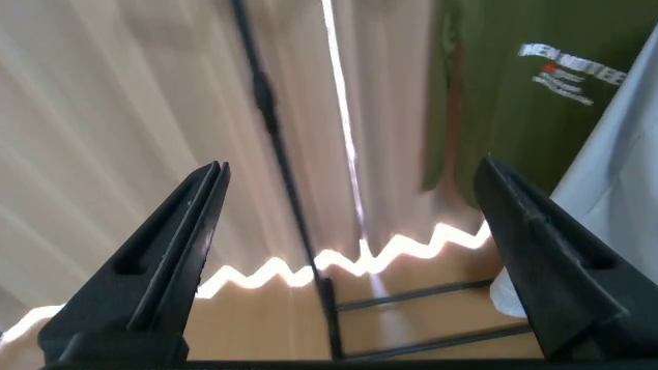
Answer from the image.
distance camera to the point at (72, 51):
685 mm
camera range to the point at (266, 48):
741 mm
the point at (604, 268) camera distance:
101 mm
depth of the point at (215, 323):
1156 mm
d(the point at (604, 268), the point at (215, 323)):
1242 mm
